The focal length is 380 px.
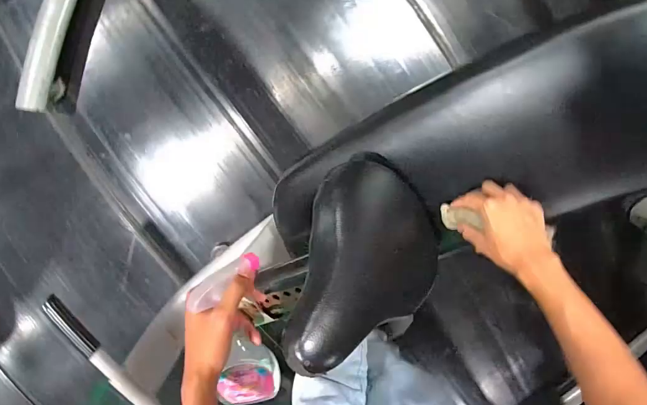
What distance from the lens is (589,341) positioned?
272 mm

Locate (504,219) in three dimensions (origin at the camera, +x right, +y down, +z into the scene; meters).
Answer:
(0.202, 0.015, 0.396)

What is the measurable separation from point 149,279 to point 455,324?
86.9 cm

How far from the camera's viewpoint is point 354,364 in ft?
2.152

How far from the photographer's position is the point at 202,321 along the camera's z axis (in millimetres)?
345

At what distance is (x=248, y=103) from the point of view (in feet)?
2.778

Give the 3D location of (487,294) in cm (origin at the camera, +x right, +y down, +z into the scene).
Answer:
(46.3, 25.2, 98.1)

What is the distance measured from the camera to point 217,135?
85.8 centimetres

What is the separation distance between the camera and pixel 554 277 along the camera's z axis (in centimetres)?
33.9

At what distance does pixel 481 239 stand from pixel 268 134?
57.1cm

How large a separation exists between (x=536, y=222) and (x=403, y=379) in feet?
1.442

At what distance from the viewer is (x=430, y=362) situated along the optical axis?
1.013 meters

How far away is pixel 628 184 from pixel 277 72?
2.371 feet

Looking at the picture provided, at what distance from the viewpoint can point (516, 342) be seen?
3.365 feet

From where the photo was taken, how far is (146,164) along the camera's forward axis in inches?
34.23

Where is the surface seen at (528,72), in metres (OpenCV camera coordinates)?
(0.250, -0.175, 0.413)
